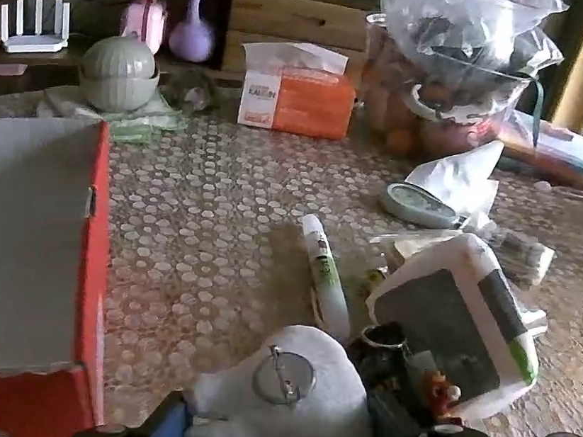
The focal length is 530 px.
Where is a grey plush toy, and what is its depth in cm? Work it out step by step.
Position in the image: (285, 407)
Endpoints: (188, 402), (367, 402)
Size in the image = 367 - 188 = 179 px
Physical size ≈ 5.0 cm
Depth = focal length × physical size / size in the image = 530 × 5.0 / 179 = 14.8 cm
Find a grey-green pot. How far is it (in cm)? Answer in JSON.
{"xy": [119, 86], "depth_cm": 52.6}
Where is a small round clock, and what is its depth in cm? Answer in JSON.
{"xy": [416, 205], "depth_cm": 50.5}
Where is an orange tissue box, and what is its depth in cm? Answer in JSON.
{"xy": [296, 99], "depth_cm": 57.8}
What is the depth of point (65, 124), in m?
0.32
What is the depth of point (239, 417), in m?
0.14
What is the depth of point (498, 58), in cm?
53.6
